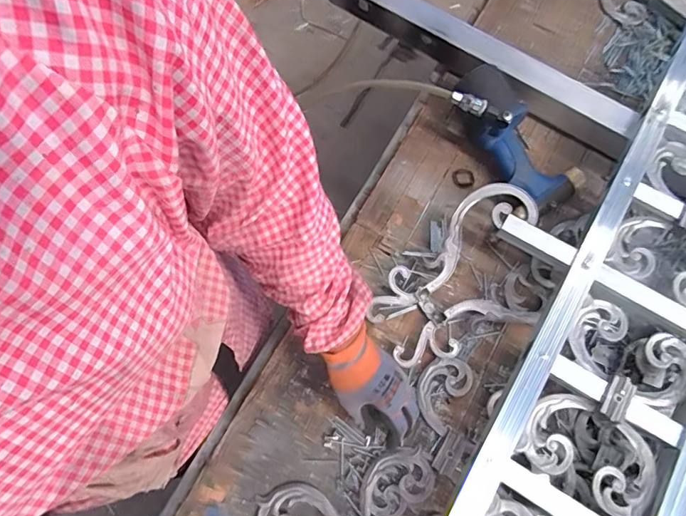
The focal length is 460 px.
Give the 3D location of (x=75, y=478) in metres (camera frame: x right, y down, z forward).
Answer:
(-0.175, 0.144, 0.299)

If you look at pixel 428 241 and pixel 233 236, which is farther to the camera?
pixel 428 241

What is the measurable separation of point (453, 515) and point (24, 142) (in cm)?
51.3

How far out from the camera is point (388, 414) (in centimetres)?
52.0

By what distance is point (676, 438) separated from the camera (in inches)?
20.09

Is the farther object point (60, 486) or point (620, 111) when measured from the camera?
point (620, 111)

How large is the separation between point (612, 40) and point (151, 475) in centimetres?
96.1

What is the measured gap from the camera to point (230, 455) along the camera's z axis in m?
0.599

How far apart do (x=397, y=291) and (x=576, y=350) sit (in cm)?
23.6

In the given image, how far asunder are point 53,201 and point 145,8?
3.41 inches

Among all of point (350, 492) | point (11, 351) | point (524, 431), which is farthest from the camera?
point (350, 492)

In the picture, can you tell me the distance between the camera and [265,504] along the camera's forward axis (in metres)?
0.573

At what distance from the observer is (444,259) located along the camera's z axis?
0.662 meters

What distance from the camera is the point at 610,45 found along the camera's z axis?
80.8 cm

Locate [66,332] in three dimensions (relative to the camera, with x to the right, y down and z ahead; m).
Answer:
(-0.134, 0.036, 0.224)

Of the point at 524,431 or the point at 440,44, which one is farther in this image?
the point at 440,44

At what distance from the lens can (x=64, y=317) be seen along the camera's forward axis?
21.9 centimetres

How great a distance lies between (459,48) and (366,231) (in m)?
0.339

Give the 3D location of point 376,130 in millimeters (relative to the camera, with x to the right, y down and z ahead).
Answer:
(121, -451, 1634)

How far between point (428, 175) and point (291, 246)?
392 mm

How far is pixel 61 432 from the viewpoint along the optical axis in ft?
0.859

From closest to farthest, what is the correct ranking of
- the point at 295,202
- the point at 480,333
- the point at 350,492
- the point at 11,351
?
the point at 11,351, the point at 295,202, the point at 350,492, the point at 480,333

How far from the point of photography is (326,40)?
1821 mm
